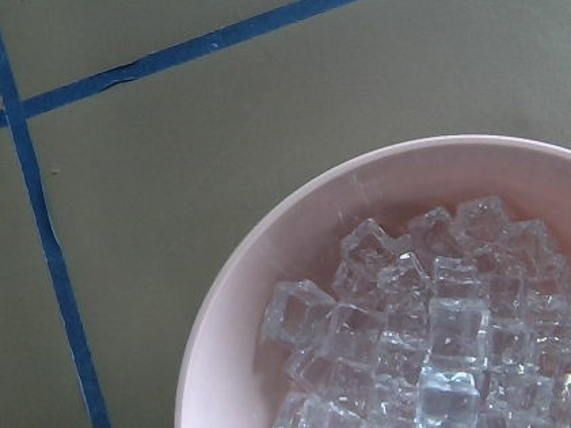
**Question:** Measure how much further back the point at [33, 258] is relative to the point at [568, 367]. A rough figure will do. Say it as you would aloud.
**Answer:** nine centimetres

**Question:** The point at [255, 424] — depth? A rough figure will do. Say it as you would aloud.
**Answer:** twenty-seven centimetres

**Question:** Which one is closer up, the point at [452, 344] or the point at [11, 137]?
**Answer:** the point at [452, 344]

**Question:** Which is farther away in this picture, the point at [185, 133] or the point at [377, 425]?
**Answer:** the point at [185, 133]

